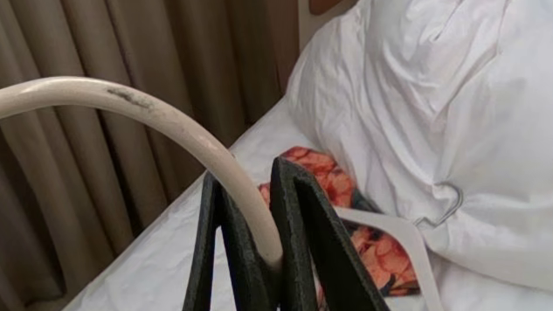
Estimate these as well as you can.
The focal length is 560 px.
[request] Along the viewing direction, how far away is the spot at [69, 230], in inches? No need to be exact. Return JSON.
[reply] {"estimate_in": 67}
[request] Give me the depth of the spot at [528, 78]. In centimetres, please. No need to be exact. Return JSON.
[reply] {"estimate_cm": 93}
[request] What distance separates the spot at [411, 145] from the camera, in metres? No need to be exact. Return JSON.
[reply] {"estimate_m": 1.05}
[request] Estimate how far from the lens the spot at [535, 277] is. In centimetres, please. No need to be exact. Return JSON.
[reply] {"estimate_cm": 95}
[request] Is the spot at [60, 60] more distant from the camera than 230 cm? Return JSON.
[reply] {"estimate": false}
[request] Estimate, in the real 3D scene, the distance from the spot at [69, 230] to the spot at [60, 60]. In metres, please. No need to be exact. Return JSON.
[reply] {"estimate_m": 0.52}
